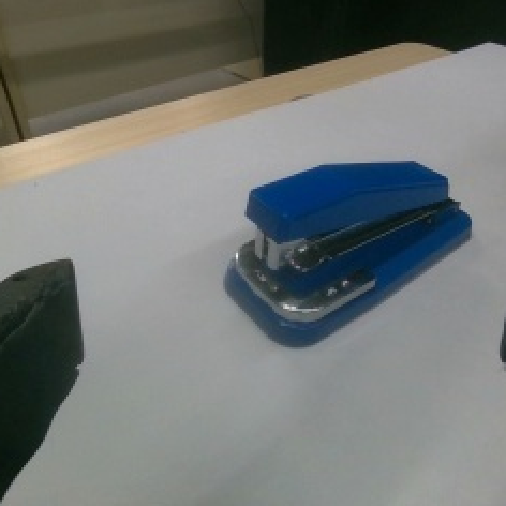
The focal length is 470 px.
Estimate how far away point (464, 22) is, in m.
0.901
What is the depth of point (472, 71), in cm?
44.6
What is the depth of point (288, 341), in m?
0.194
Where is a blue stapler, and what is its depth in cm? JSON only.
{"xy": [356, 221], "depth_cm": 19.9}
